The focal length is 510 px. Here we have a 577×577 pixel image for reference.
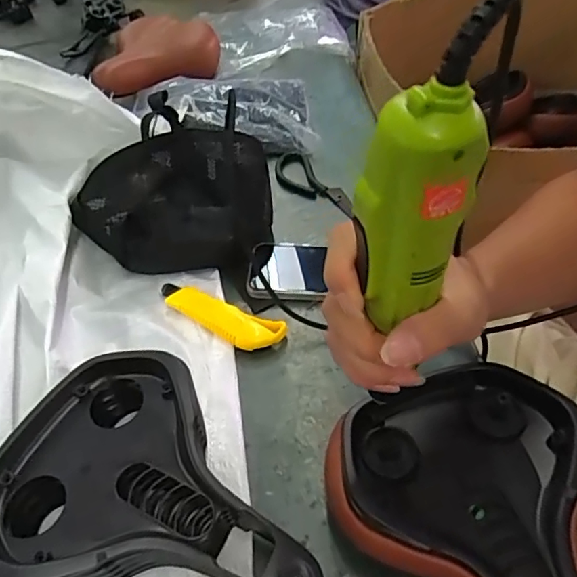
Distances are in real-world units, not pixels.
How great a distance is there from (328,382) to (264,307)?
11.3cm

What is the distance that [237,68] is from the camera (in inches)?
34.92

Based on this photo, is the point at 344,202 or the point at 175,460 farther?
the point at 344,202

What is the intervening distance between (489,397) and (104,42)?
0.940 meters

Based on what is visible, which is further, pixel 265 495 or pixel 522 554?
pixel 265 495

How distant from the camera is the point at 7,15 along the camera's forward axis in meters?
1.080

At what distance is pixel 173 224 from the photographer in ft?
1.810

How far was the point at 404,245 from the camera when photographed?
0.234 metres

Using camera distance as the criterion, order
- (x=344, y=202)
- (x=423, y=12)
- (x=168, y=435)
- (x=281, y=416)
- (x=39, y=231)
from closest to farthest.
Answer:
(x=168, y=435)
(x=281, y=416)
(x=39, y=231)
(x=344, y=202)
(x=423, y=12)

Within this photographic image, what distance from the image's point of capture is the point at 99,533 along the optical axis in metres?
0.346

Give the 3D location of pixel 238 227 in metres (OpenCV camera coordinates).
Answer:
(-0.055, -0.067, 0.564)

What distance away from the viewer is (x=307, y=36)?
92.5cm

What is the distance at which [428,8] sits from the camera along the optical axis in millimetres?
970

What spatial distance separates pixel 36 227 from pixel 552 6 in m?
1.028

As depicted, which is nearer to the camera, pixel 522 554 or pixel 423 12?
pixel 522 554

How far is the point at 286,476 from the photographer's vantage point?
16.96 inches

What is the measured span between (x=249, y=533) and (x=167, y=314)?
0.243m

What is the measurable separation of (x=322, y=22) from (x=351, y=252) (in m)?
0.882

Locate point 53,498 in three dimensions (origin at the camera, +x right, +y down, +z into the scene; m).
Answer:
(-0.189, 0.169, 0.414)

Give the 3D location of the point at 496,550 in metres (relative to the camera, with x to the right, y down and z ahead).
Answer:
(0.137, 0.173, 0.340)

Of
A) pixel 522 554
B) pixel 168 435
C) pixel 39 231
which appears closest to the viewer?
pixel 522 554

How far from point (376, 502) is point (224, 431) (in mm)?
148

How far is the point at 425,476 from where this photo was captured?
0.379 meters
